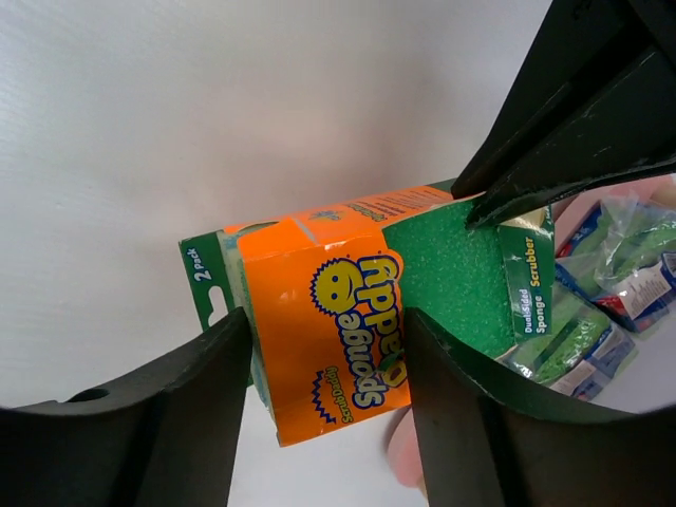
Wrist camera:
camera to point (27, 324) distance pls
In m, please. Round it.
0.20

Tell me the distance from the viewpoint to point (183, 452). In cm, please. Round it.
8

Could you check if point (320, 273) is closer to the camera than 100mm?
No

